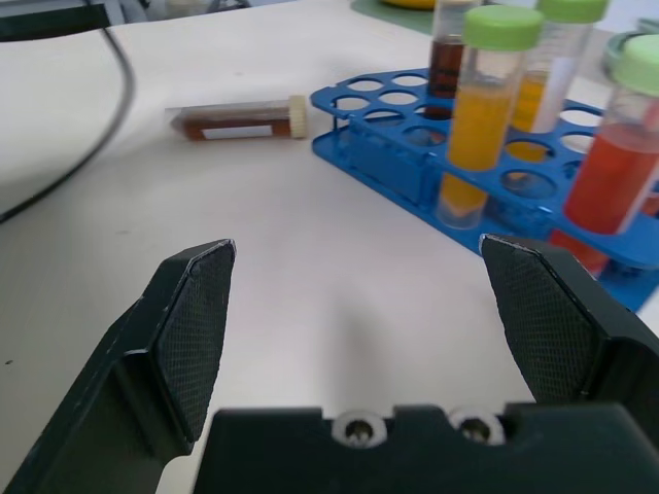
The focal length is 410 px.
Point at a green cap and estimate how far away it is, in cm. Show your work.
Pixel: (501, 28)
Edge pixels: (464, 24), (540, 31)
Size in the image = √((540 − 464)² + (31 − 24)²) = 76 px
Actual size ≈ 3.2 cm
Depth = focal length × actual size ÷ size in the image = 410 × 3.2 ÷ 76 = 17.3 cm
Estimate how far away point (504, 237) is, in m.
0.097
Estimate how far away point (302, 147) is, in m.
0.331
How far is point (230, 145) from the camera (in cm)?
33.4
